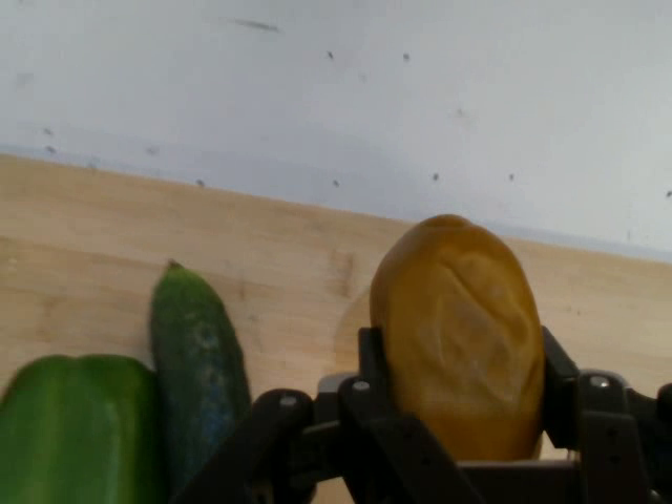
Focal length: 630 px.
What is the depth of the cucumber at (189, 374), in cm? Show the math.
Actual size ~ 3.6 cm
Edge pixels: (158, 379), (245, 367)
Size in the image = sqrt((245 - 158)**2 + (379 - 367)**2) = 88 px
Depth = focal length * actual size / size in the image = 630 * 3.6 / 88 = 25.8 cm
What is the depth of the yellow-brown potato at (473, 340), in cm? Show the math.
Actual size ~ 3.9 cm
Edge pixels: (390, 369), (538, 318)
Size in the image = sqrt((538 - 390)**2 + (369 - 318)**2) = 157 px
Depth = focal length * actual size / size in the image = 630 * 3.9 / 157 = 15.6 cm
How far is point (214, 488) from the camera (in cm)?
10.4
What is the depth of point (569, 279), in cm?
30.6
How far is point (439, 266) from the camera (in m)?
0.162
